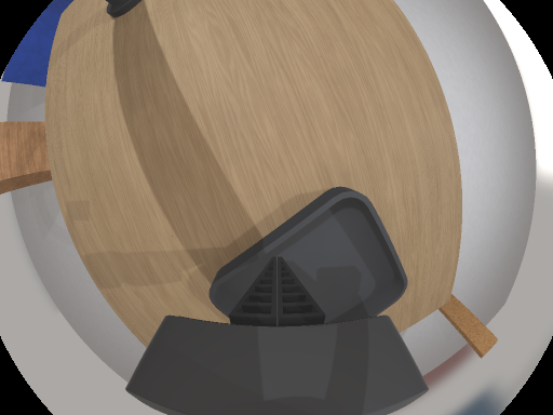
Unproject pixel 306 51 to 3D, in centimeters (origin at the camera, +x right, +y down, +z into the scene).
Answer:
(3.3, -17.5, 16.1)

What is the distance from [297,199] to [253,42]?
0.624 ft

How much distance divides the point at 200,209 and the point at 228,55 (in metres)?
0.181

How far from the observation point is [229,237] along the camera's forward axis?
0.698 feet

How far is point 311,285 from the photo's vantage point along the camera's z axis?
9.00 inches

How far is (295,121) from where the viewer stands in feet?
0.599

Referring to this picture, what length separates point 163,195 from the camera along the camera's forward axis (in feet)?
0.653

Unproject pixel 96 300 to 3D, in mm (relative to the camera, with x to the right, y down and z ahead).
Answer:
(-1940, 1008, 1202)

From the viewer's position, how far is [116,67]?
5.87 inches

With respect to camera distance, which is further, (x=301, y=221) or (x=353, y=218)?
(x=353, y=218)

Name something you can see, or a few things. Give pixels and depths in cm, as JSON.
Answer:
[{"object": "tray", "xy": [324, 258], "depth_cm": 21.9}]

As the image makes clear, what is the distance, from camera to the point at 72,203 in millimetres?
197

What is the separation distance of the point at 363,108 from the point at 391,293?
0.251 meters

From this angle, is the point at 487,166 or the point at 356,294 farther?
the point at 487,166

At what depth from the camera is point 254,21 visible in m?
0.148

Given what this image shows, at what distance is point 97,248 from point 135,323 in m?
0.175

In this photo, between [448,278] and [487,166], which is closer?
[448,278]

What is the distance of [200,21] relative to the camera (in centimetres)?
14.3
